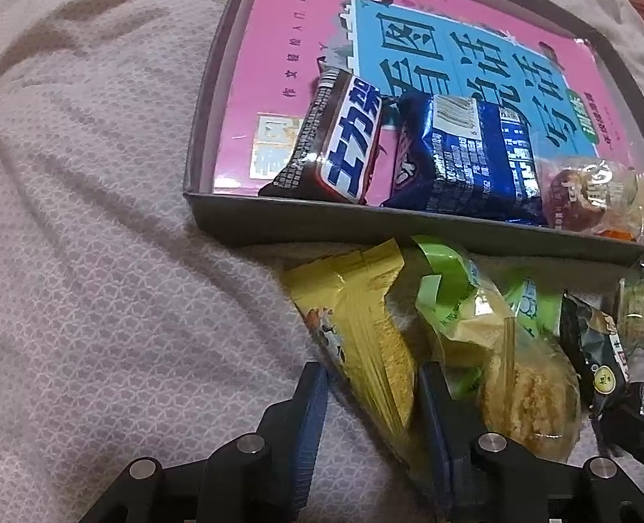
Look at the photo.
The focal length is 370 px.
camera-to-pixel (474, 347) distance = 0.101 meters.
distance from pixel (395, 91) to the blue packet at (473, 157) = 0.062 meters.
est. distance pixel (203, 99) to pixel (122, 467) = 0.119 meters.
